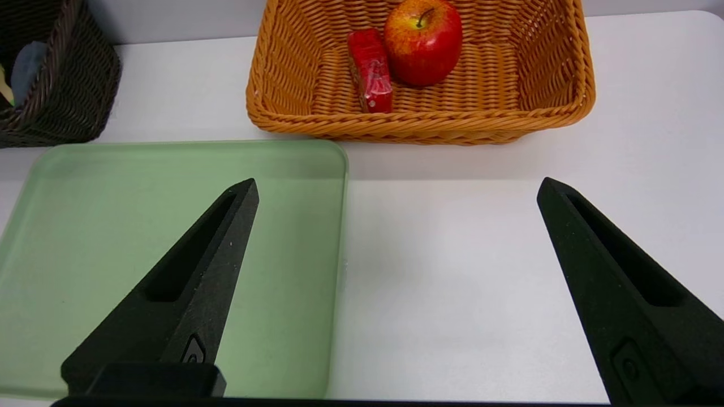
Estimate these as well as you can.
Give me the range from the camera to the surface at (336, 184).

It's 38.9cm away.

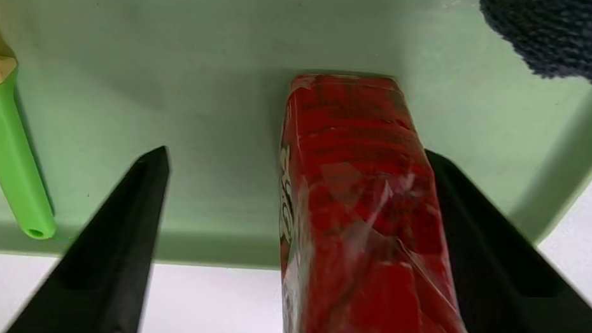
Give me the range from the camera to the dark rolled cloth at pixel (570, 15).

It's 8.0cm away.

